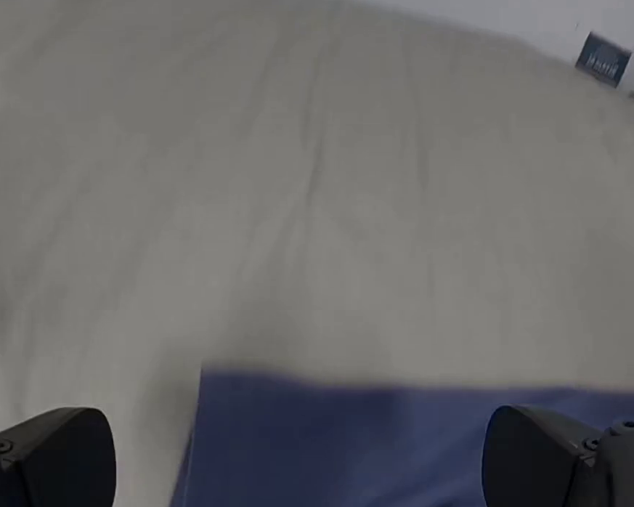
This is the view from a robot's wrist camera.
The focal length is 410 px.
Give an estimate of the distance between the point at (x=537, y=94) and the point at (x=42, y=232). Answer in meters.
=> 0.813 meters
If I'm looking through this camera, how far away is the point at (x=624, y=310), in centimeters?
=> 35.6 centimeters
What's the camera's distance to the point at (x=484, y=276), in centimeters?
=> 34.6 centimeters
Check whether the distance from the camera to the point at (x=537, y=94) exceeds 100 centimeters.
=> no
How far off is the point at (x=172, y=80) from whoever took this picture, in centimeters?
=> 44.2 centimeters
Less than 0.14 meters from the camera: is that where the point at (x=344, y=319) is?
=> no
